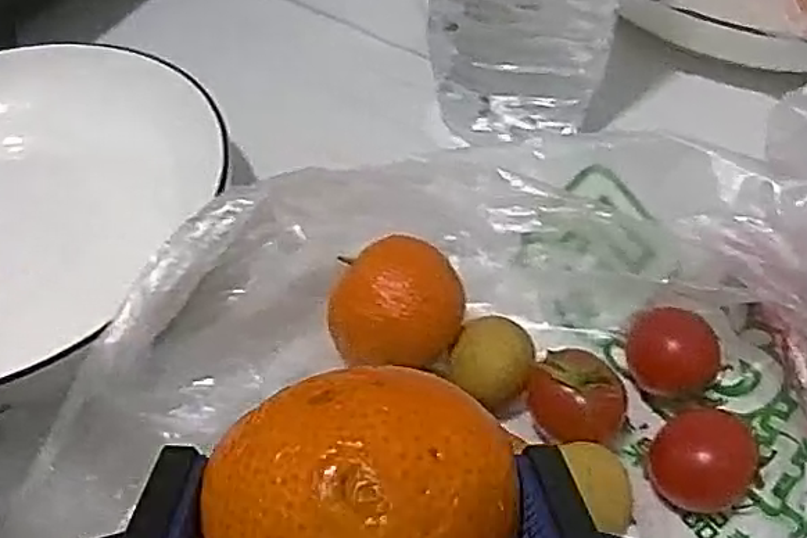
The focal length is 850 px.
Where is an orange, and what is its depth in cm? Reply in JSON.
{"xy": [358, 501], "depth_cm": 9.7}
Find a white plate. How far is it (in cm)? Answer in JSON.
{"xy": [81, 151], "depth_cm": 31.1}
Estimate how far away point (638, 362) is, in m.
0.230
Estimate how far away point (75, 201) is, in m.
0.293
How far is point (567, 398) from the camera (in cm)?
20.9
